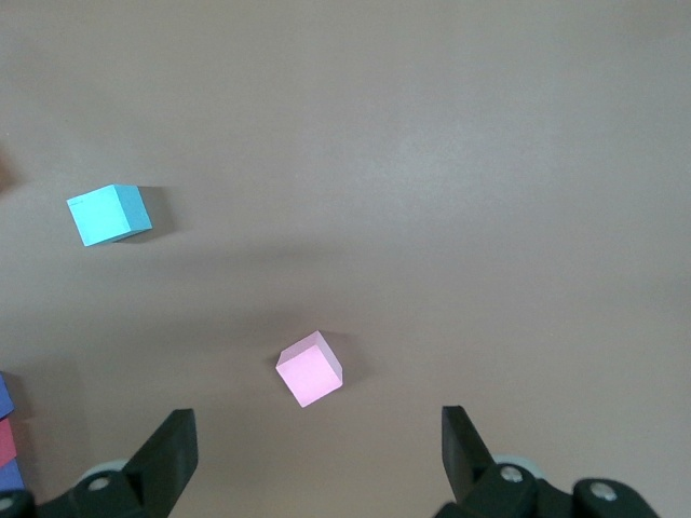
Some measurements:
Operator: Are the gripper fingertips closer than 730 millimeters to the loose pink block?
(A) Yes
(B) No
Robot: (A) Yes
